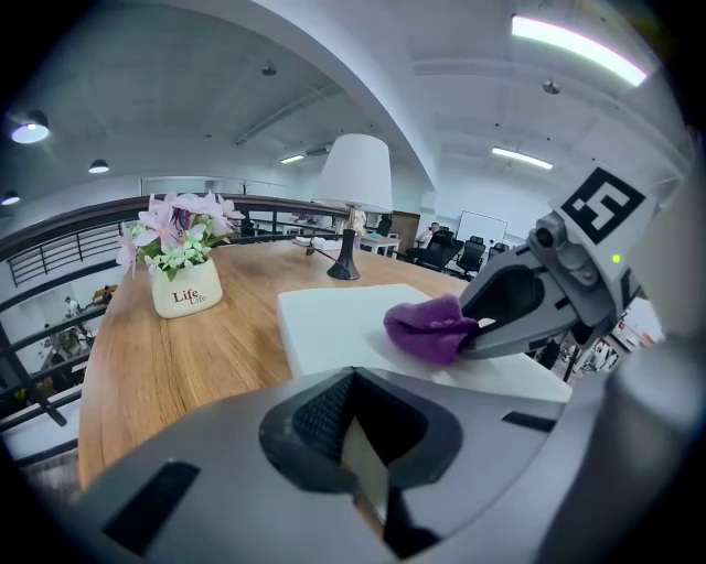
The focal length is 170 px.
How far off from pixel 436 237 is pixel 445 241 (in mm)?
142

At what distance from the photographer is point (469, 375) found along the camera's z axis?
0.130 metres

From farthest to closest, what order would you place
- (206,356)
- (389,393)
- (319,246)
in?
(319,246) > (206,356) > (389,393)

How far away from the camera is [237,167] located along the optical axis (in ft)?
13.003

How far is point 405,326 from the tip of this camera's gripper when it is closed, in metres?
0.057

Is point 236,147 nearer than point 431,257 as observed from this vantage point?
No

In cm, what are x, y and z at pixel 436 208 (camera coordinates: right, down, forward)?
(219.9, -200.1, 389.5)

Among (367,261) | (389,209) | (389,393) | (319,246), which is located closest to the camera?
(389,393)

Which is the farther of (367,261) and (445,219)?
(445,219)

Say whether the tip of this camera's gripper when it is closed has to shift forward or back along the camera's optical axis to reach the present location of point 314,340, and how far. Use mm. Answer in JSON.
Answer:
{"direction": "forward", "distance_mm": 32}

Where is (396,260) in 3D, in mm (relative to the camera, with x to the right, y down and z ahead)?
(228, -125, 844)

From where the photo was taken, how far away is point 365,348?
5.64 inches

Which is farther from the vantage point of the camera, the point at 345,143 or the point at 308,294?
the point at 345,143

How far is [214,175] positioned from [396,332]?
6230 millimetres

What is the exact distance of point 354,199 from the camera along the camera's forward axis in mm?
334

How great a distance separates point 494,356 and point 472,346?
0.077ft

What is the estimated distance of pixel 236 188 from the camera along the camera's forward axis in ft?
13.828

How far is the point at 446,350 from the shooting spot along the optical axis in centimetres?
11.2

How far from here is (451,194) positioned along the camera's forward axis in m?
3.607

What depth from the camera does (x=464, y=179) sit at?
10.950ft

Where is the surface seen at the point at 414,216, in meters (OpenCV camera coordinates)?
(1.689, -1.876, 4.234)

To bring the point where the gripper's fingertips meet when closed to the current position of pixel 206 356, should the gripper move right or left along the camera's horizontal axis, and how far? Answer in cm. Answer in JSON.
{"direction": "left", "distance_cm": 18.6}

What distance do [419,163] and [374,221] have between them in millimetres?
1522

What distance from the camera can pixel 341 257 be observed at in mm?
472

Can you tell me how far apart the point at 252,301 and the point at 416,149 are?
10.058ft

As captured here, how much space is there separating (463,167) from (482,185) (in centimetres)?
65.6

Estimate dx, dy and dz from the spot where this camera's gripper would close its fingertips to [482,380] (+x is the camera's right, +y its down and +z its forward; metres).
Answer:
(0.120, 0.042, 0.016)
